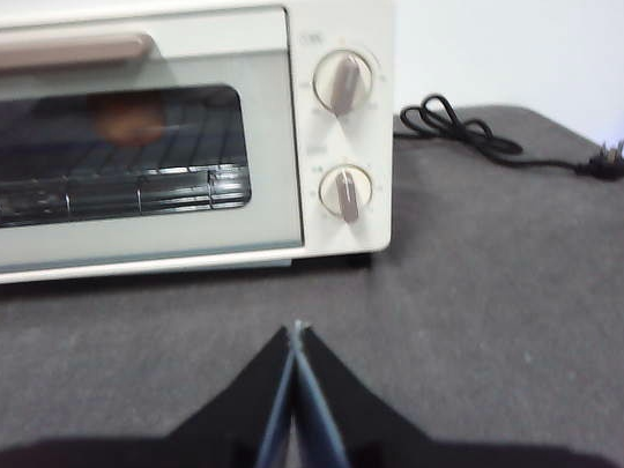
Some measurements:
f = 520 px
Query: If you measured straight from pixel x=231, y=306 to pixel x=182, y=236 with a ruler, what would you get?
Result: 0.062m or so.
Query: Distance of pixel x=231, y=306 from camera < 0.6m? Yes or no?
Result: yes
Query: How far does pixel x=260, y=377 lie from the point of view of this shot?
Result: It's about 0.100m away.
Query: Which sits in front relative to the camera, pixel x=551, y=67 or pixel x=182, y=236?
Result: Pixel x=182, y=236.
